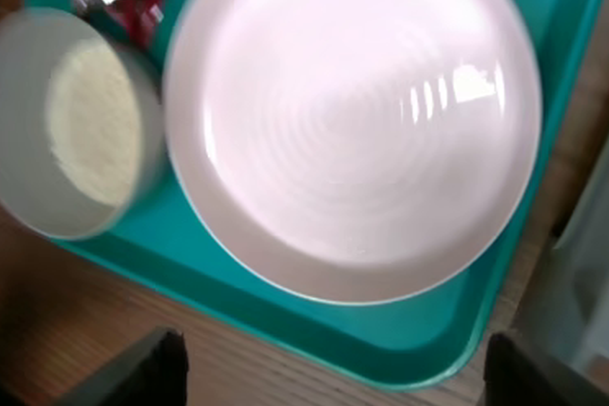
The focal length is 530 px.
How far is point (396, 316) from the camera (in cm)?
27.8
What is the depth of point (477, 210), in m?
0.25
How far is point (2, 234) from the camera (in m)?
0.38
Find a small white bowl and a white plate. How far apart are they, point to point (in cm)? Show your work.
Small white bowl: at (28, 43), depth ≈ 29.8 cm
White plate: at (351, 82), depth ≈ 26.5 cm
Offset in the image plane ≈ 18.3 cm
Depth offset = 29.8 - 26.5 = 3.3 cm
Straight-line distance = √(offset in the image plane² + depth offset²) = √(18.3² + 3.3²) = 18.6 cm
